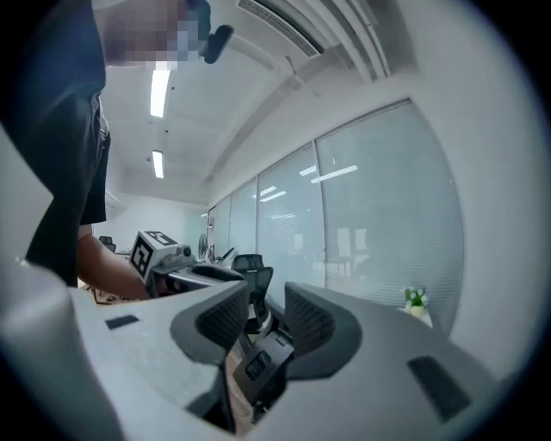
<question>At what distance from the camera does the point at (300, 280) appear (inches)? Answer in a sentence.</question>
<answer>Along the camera's viewing axis, the point at (300, 280) is 52.1 in out.</answer>
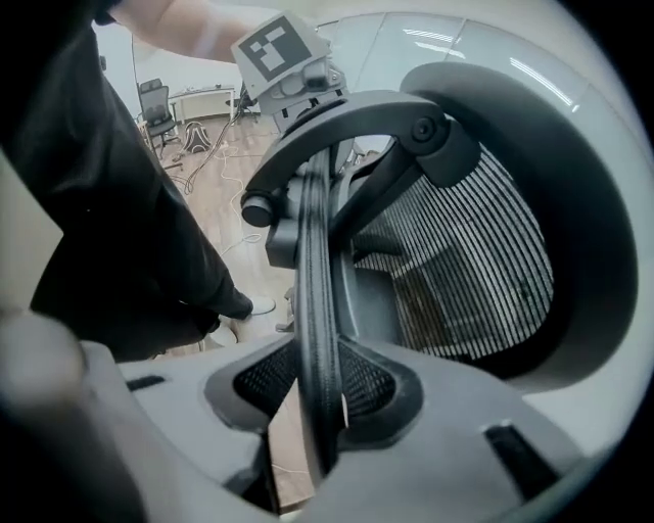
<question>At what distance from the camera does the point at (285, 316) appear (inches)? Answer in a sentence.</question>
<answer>Along the camera's viewing axis, the point at (285, 316) is 40.3 in out.</answer>
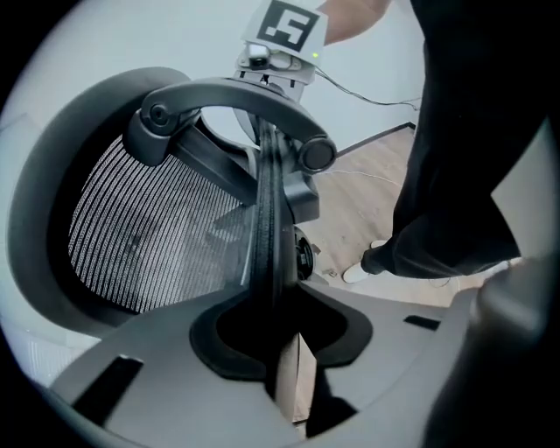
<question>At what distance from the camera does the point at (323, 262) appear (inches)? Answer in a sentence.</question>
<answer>Along the camera's viewing axis, the point at (323, 262) is 38.5 in out.</answer>
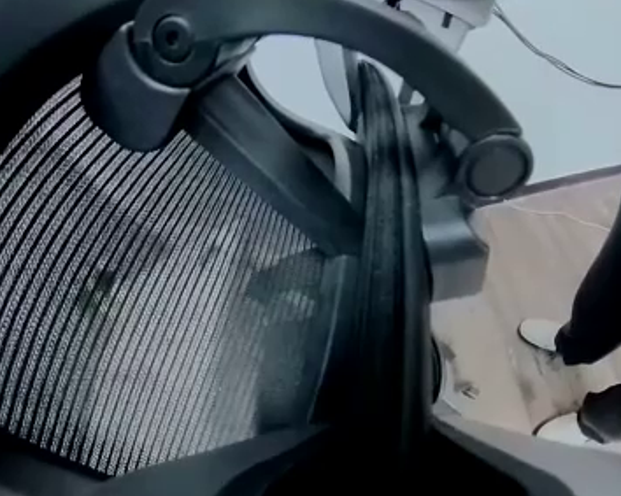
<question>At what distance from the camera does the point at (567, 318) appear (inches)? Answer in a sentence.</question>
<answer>Along the camera's viewing axis, the point at (567, 318) is 27.2 in out.</answer>
